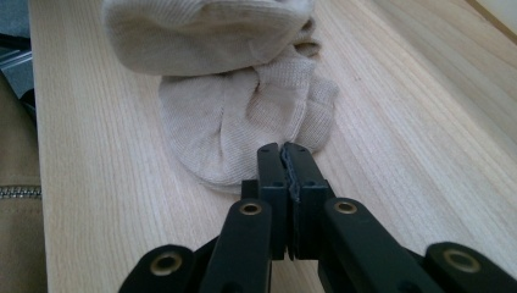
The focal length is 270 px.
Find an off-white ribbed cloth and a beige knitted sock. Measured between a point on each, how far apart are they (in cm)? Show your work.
Off-white ribbed cloth: pixel (246, 99), depth ≈ 11.1 cm
Beige knitted sock: pixel (178, 38), depth ≈ 9.5 cm
Gap across the image ≈ 3.1 cm
Depth gap = 11.1 − 9.5 = 1.6 cm
Distance = √(gap across the image² + depth gap²) = √(3.1² + 1.6²) = 3.5 cm
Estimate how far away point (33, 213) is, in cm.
14.1
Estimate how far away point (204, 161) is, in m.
0.101
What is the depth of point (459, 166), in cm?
10.6
